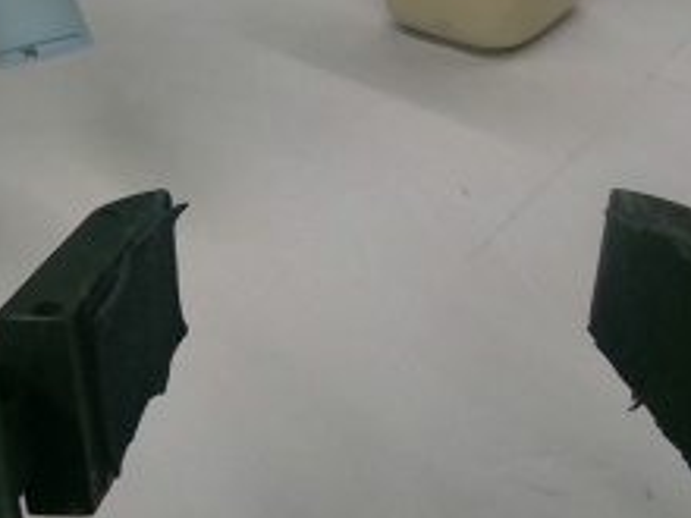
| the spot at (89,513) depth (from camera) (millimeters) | 76 |
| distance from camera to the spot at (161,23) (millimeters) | 369 |
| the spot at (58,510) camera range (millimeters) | 75 |
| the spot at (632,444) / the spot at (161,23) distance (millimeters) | 316 |
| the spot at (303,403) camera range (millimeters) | 188 |
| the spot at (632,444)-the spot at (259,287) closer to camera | spot at (632,444) |
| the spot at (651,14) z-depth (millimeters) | 325 |
